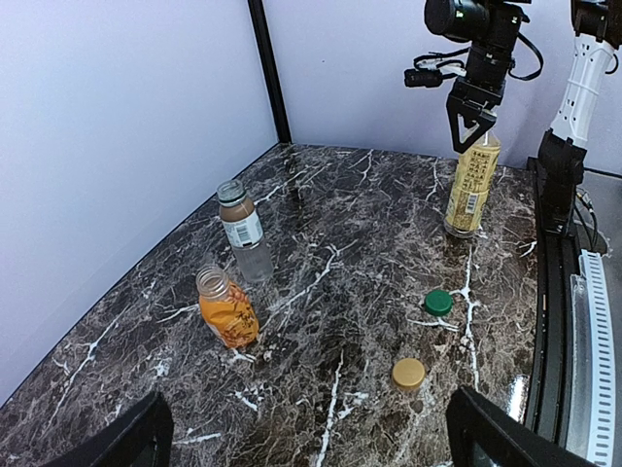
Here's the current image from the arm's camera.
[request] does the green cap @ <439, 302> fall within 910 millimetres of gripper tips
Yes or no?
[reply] Yes.
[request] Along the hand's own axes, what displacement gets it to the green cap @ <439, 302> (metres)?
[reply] Right: 0.182 metres, down: 0.169 metres, forward: 0.288 metres.
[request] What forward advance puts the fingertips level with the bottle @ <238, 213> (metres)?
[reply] About 0.360 metres.
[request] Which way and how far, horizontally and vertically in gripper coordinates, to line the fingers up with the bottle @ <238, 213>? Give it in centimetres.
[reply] Left: 9.3 centimetres, down: 7.0 centimetres.
